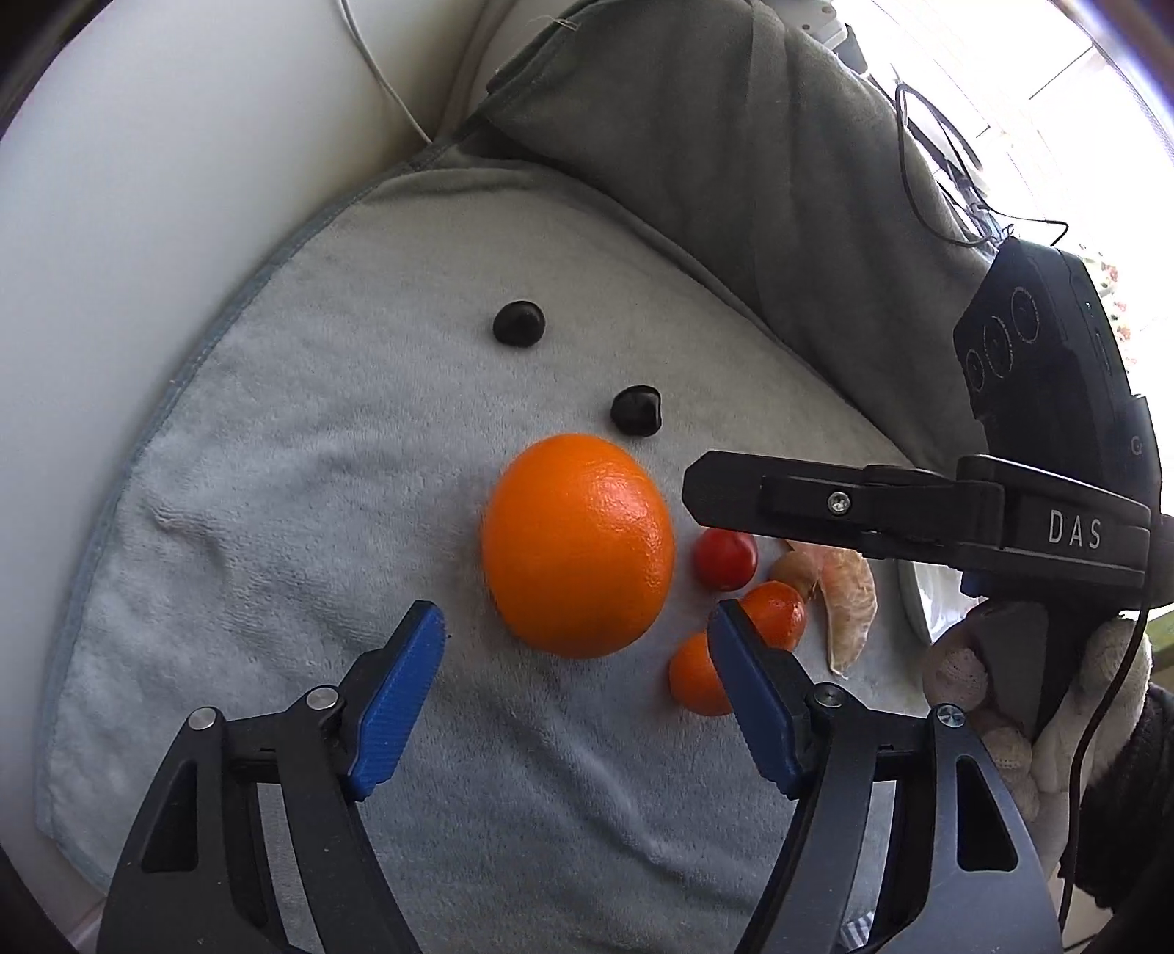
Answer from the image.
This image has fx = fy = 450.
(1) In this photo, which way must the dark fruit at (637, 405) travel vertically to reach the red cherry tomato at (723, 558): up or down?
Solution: down
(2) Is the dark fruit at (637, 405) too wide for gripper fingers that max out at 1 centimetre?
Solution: yes
